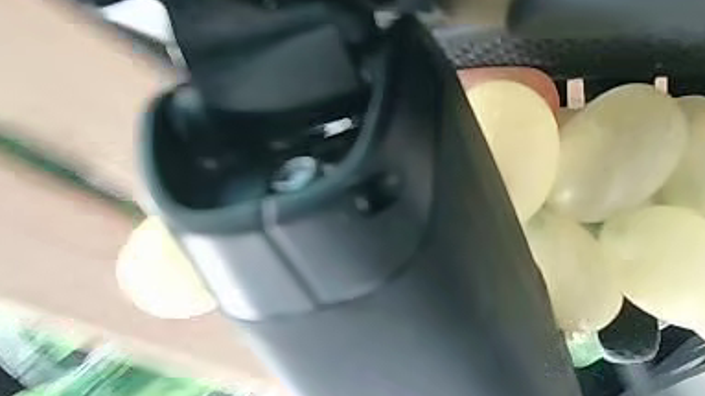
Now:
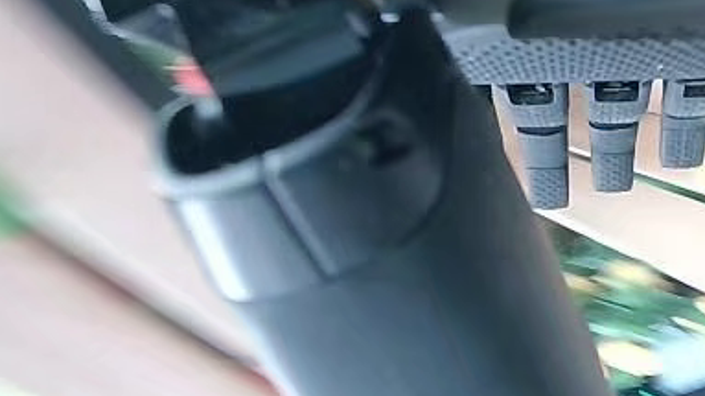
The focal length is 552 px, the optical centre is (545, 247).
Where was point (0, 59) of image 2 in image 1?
hidden
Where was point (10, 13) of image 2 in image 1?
hidden
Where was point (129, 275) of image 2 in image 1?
hidden
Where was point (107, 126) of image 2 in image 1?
hidden
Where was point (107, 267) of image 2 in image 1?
hidden
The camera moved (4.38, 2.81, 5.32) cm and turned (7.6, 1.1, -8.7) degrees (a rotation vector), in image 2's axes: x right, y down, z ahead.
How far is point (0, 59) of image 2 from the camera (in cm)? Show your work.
In image 1: hidden, so can't triangulate
Estimated depth ≈ 20.2 cm
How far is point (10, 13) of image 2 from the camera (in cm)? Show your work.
In image 1: hidden, so can't triangulate
Estimated depth ≈ 19.9 cm
